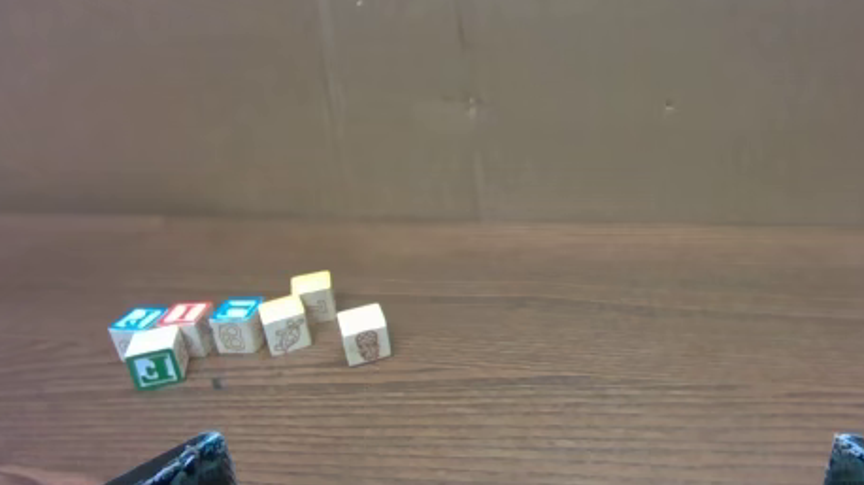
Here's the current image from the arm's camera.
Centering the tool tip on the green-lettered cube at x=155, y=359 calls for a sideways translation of 254 mm to the left.
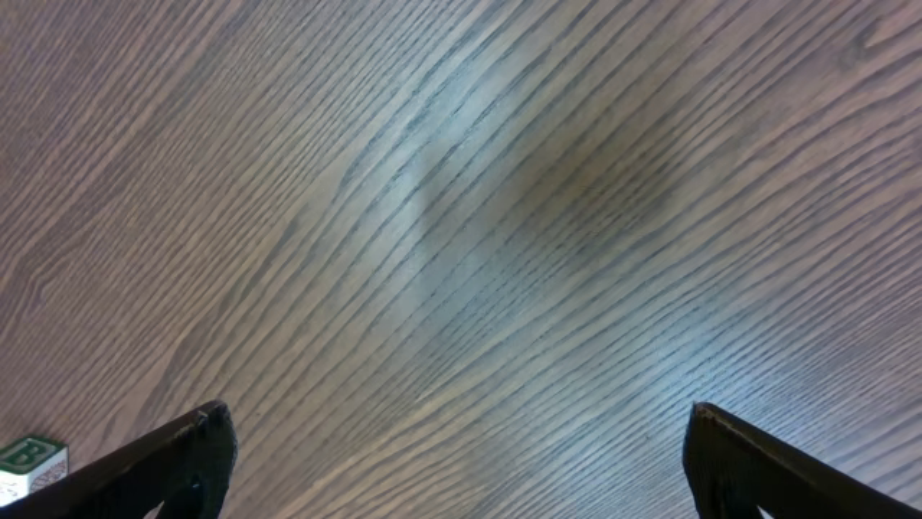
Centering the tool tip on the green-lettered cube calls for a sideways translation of 275 mm to the left.
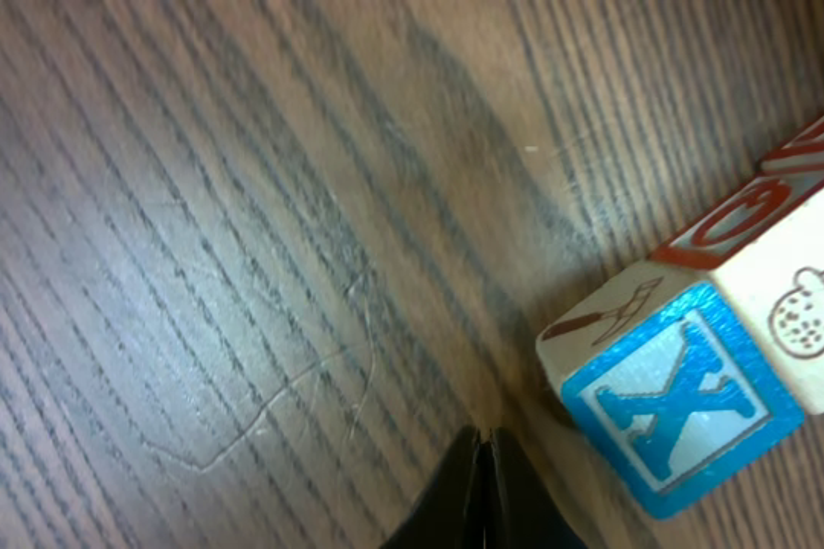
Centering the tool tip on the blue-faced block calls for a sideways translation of 31 mm to the right.
